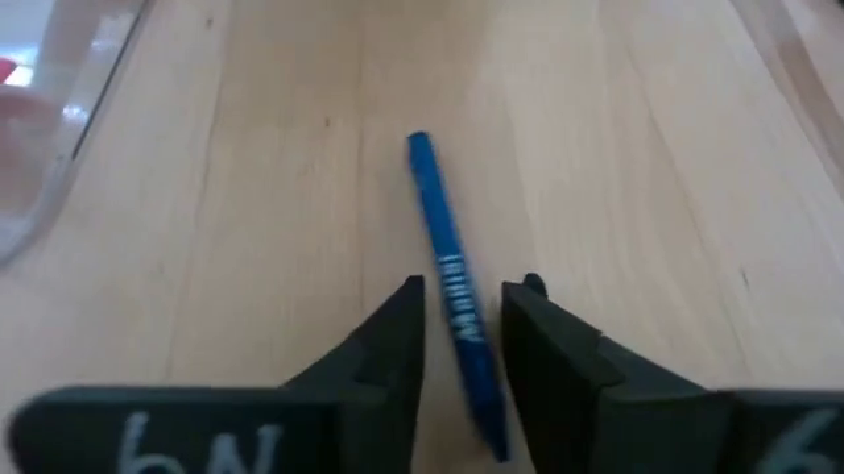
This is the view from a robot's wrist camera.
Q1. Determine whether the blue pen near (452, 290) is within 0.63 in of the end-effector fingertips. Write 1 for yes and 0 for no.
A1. 0

